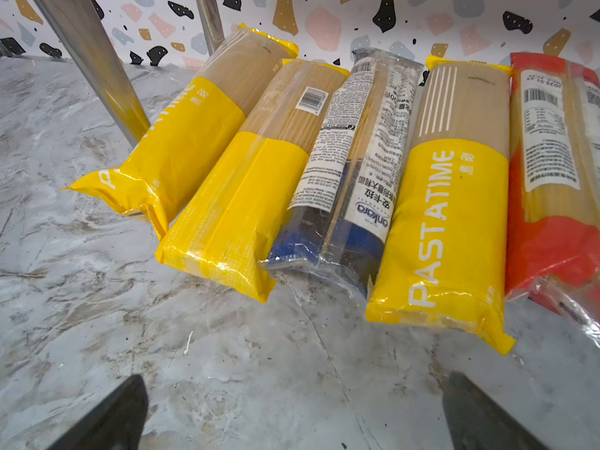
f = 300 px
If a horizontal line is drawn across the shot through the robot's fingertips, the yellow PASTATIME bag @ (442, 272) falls above it.
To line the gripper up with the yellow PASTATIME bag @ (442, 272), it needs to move 3 inches right.
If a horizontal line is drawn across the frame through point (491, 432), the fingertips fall above it.
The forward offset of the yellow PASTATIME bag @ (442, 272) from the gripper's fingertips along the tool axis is 3 inches.
